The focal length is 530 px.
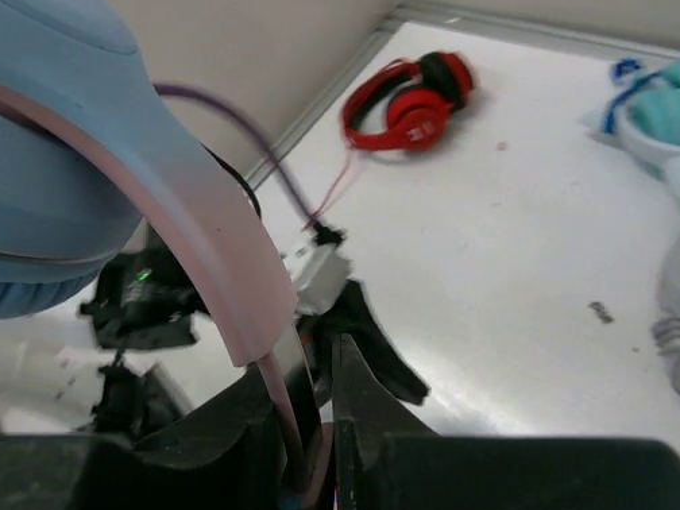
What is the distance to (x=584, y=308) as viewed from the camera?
0.55 metres

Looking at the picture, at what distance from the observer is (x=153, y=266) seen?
15.14 inches

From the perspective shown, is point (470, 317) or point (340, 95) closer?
point (470, 317)

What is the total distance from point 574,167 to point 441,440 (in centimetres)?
67.8

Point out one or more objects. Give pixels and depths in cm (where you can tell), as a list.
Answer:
- blue cup [2,159]: 7.6 cm
- pink band [196,234]

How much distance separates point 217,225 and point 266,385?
0.109 feet

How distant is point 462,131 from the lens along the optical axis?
749 millimetres

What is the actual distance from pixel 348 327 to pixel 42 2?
32.4 centimetres

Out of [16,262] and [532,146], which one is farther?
[532,146]

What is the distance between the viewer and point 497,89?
2.499 ft

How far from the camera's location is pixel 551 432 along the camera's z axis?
1.653ft

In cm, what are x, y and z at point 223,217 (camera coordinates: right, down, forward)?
(-2.0, -0.6, 8.9)

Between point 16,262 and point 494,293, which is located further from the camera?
point 494,293

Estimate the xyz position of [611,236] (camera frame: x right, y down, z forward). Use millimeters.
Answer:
(297, -20, 578)

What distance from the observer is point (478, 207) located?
67.3 cm

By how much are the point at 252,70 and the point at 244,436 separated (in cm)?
88.2

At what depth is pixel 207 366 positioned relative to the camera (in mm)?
737

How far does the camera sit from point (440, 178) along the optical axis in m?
0.72
